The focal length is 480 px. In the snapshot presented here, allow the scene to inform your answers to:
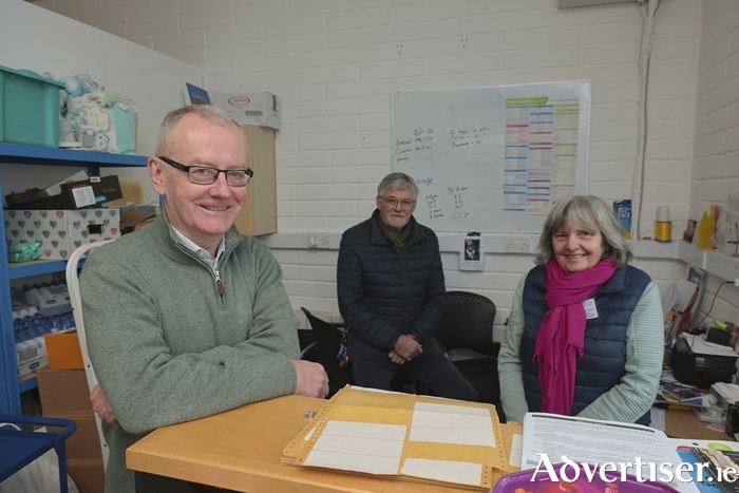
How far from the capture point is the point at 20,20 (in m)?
2.34

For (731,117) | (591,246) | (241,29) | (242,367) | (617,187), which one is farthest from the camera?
(241,29)

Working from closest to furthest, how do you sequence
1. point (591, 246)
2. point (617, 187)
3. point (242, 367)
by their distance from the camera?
point (242, 367) < point (591, 246) < point (617, 187)

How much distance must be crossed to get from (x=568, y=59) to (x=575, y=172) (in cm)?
70

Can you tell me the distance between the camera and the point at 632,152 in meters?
2.95

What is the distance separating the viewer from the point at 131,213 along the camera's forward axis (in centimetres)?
247

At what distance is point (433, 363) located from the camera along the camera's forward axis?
271 cm

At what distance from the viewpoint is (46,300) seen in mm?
2158

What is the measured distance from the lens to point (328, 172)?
11.6ft

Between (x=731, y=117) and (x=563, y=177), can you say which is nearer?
(x=731, y=117)

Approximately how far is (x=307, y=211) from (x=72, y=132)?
171 cm

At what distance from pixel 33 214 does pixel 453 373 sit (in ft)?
7.18

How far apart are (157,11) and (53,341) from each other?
2805 mm

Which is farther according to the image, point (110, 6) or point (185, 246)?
point (110, 6)

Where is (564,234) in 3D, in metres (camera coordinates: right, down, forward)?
(0.71, -0.04, 1.76)

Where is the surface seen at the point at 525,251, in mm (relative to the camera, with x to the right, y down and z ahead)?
(1017, 34, 3137)

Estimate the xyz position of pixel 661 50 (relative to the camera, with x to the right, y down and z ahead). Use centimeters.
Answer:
(172, -116, 284)

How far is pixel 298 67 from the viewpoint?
3490mm

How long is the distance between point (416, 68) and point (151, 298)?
265 centimetres

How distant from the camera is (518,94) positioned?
3.09 meters

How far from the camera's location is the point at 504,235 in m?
3.20

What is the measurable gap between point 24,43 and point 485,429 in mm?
2742

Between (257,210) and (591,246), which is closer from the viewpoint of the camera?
(591,246)
